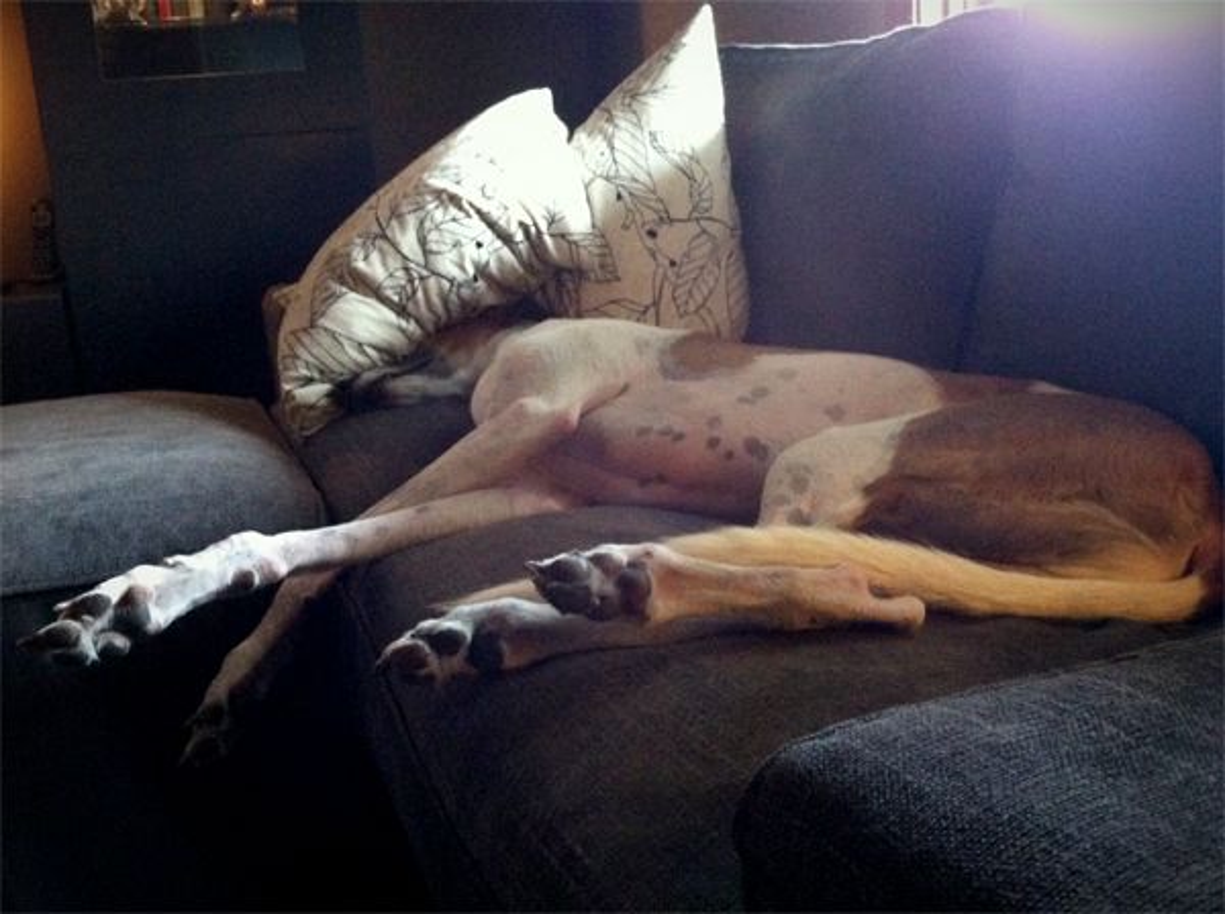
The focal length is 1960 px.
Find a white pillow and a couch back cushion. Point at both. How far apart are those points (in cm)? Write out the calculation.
White pillow: pixel (437, 254), depth ≈ 241.6 cm
Couch back cushion: pixel (870, 182), depth ≈ 218.6 cm
Gap across the image ≈ 50.7 cm
Depth gap = 241.6 − 218.6 = 23.0 cm
Straight-line distance = √(gap across the image² + depth gap²) = √(50.7² + 23.0²) = 55.7 cm
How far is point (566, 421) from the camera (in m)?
2.188
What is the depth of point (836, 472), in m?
1.928
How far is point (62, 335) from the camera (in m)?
3.243
